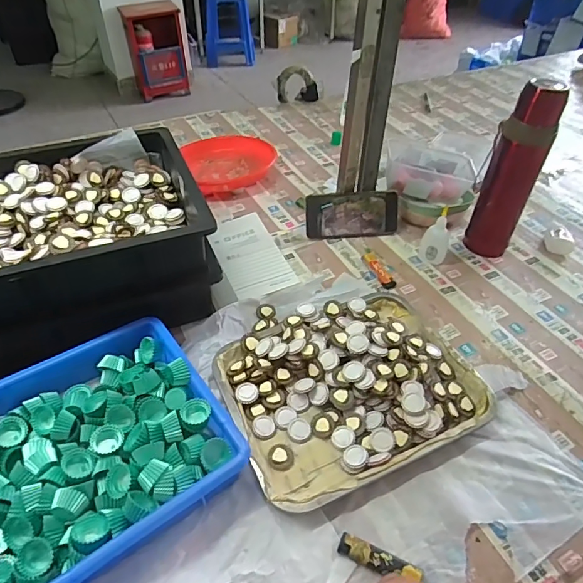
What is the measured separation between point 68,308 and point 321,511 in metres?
0.380

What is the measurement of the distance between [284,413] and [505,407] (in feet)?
0.897

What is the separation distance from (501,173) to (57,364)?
0.692 m

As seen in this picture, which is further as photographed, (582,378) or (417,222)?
(417,222)

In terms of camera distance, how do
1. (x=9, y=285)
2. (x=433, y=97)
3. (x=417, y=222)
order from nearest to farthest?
(x=9, y=285), (x=417, y=222), (x=433, y=97)

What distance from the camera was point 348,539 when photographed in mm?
441

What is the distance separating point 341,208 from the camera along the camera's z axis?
2.585 feet

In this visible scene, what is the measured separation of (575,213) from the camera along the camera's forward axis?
900mm

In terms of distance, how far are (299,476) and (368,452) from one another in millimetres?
81

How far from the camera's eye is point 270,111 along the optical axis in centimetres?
121.8

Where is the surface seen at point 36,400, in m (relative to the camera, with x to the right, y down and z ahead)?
(-0.294, 0.126, 0.519)

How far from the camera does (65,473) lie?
467 mm

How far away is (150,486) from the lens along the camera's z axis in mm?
435

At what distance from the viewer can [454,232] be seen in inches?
33.13

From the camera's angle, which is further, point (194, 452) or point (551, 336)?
point (551, 336)

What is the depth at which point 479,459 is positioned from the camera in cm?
51.3

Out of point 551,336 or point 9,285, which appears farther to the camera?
point 551,336

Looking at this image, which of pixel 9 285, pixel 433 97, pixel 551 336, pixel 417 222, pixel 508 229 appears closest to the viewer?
pixel 9 285

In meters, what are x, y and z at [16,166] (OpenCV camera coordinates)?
(-0.410, -0.187, 0.671)

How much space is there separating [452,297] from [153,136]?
0.542 metres

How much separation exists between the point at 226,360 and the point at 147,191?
308mm

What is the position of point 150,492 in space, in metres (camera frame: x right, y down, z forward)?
(-0.136, 0.194, 0.434)

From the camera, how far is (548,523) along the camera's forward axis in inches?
17.91
